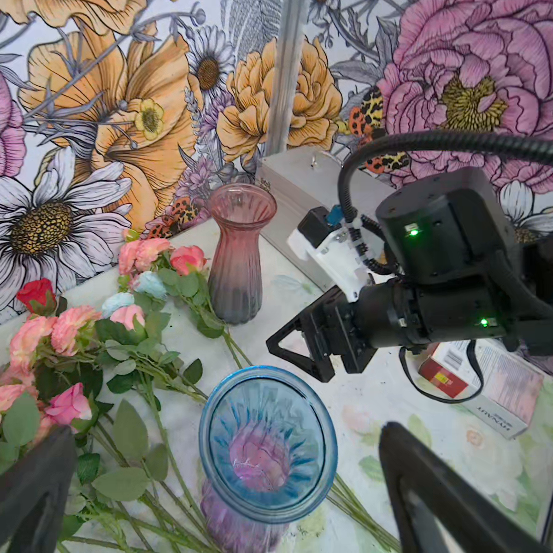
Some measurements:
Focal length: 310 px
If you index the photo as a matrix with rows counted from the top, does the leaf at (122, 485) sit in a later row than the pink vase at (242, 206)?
yes
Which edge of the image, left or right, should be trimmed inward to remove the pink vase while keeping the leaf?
right
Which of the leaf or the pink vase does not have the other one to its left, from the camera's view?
the leaf
